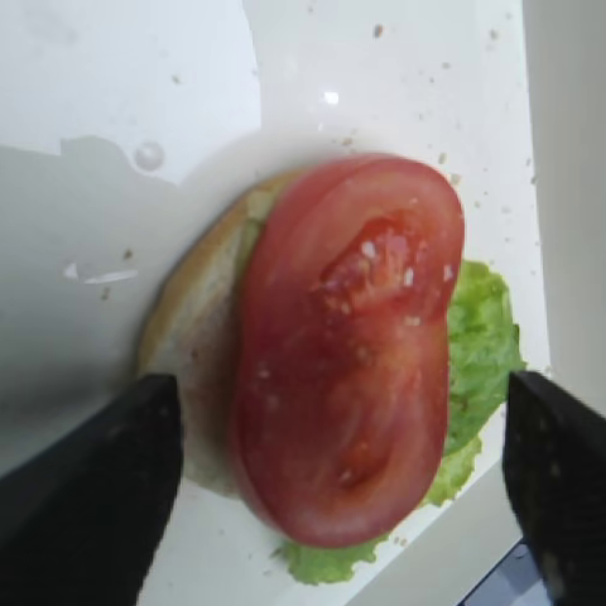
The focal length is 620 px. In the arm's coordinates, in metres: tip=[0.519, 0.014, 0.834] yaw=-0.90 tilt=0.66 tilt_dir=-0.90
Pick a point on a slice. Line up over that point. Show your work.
Slice: at (346, 347)
Where the gripper would land: (303, 386)
Offset right in the picture ≈ 0.014 m
Offset up in the picture ≈ 0.004 m
Picture right, in the arm's axes = (cos(yaw), sin(yaw)) = (cos(-0.90), sin(-0.90)) = (0.622, -0.783)
Picture up, in the arm's axes = (-sin(yaw), cos(yaw)) = (0.783, 0.622)
Move = offset right × picture right + offset up × picture up = 0.014 × (0.622, -0.783) + 0.004 × (0.783, 0.622) = (0.012, -0.008) m
Target = tip + move = (0.519, 0.014) + (0.012, -0.008) = (0.531, 0.006) m
Length of the move = √(0.012² + (-0.008)²) = 0.014 m
Already lined up (within 0.02 m)? 0.014 < 0.02, so yes
